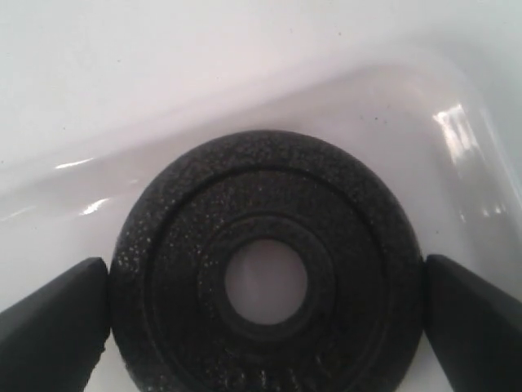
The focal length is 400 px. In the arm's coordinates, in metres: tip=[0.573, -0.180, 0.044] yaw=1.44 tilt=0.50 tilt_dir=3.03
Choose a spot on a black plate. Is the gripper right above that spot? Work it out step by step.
Black plate: at (265, 269)
Going straight down, the gripper lands at: (265, 280)
Gap right in the picture: about -0.001 m
Gap up in the picture: about 0.004 m
Picture right, in the arm's axes = (cos(yaw), sin(yaw)) = (cos(1.44), sin(1.44)) = (0.130, 0.991)
Picture up, in the arm's axes = (-sin(yaw), cos(yaw)) = (-0.991, 0.130)
Move = gap right * picture right + gap up * picture up = -0.001 * (0.130, 0.991) + 0.004 * (-0.991, 0.130) = (-0.004, 0.000) m
Target = tip + move = (0.573, -0.180) + (-0.004, 0.000) = (0.569, -0.180) m
Length of the move = sqrt((-0.004)^2 + 0.000^2) = 0.004 m
Lined up (within 0.02 m)? 0.004 < 0.02, so yes
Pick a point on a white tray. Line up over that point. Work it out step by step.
White tray: at (383, 107)
Going straight down, the gripper lands at: (265, 280)
Gap right in the picture: about 0.041 m
Gap up in the picture: about 0.059 m
Picture right, in the arm's axes = (cos(yaw), sin(yaw)) = (cos(1.44), sin(1.44)) = (0.130, 0.991)
Picture up, in the arm's axes = (-sin(yaw), cos(yaw)) = (-0.991, 0.130)
Move = gap right * picture right + gap up * picture up = 0.041 * (0.130, 0.991) + 0.059 * (-0.991, 0.130) = (-0.053, 0.048) m
Target = tip + move = (0.573, -0.180) + (-0.053, 0.048) = (0.520, -0.132) m
Length of the move = sqrt((-0.053)^2 + 0.048^2) = 0.072 m
Lined up before moving (within 0.02 m)? 0.072 >= 0.02, so no
